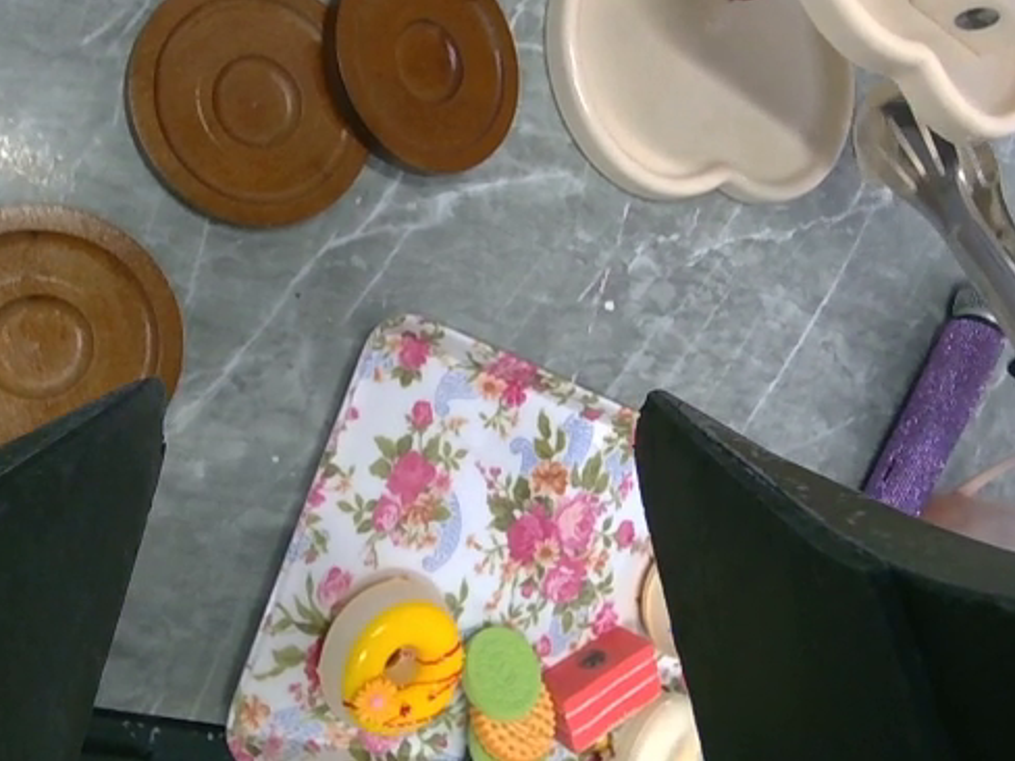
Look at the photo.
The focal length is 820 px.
- How wide does the hand have to open to take the yellow-iced toy doughnut, in centimeters?
- Approx. 6.6 cm.
- Please tell me the depth of the yellow-iced toy doughnut as seen from the camera. Answer in centimeters.
- Approx. 38.3 cm.
